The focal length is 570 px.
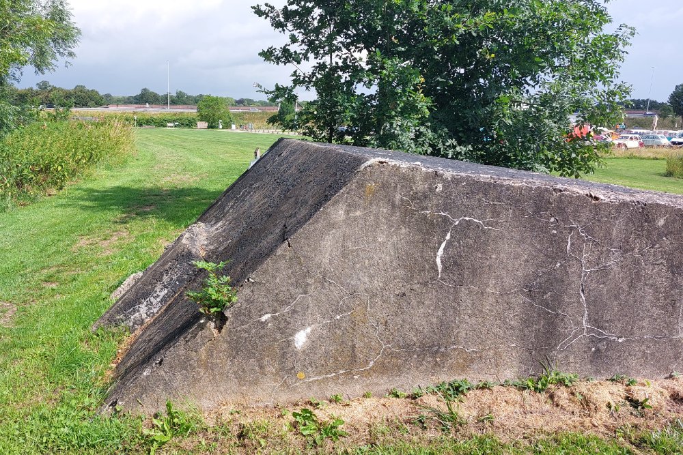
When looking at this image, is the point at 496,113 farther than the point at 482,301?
Yes

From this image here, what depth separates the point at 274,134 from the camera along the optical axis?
186ft

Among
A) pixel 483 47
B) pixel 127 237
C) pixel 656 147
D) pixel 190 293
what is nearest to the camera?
pixel 190 293

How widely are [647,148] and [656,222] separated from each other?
117 ft

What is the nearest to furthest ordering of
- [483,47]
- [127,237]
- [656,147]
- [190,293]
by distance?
[190,293], [483,47], [127,237], [656,147]

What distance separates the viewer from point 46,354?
418 centimetres

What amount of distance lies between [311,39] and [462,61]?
7.12 feet

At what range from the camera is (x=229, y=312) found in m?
3.19

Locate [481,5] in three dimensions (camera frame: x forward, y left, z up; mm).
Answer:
(7199, -1762, 2801)

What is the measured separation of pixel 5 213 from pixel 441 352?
10173 mm

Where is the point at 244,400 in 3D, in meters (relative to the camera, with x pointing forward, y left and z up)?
(3.24, 0.55, -0.99)

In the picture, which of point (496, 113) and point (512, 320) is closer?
point (512, 320)

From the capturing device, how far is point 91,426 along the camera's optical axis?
9.99 ft

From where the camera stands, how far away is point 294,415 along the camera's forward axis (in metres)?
3.15

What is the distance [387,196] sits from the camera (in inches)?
129

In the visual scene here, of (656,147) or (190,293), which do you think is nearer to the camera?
(190,293)

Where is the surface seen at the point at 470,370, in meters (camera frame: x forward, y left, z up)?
(3.46, -0.78, -0.87)

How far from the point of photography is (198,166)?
65.3 ft

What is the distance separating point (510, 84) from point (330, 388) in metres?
5.67

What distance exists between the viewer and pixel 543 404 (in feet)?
11.0

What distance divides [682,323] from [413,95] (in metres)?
4.25

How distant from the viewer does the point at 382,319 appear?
3359 mm

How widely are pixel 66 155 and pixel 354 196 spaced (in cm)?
1318
